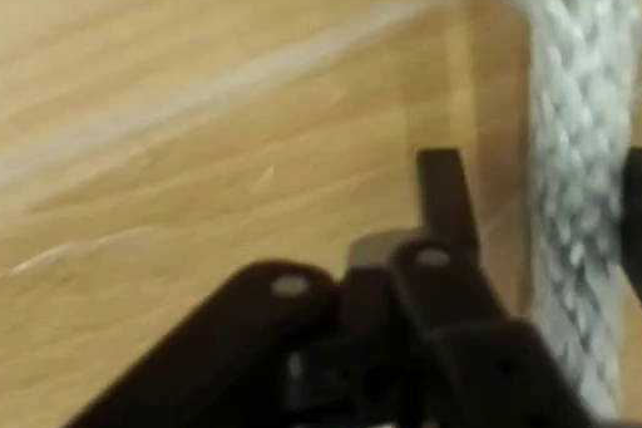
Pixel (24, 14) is 0.000 meters above the work surface.
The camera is 0.164 meters above the work surface.
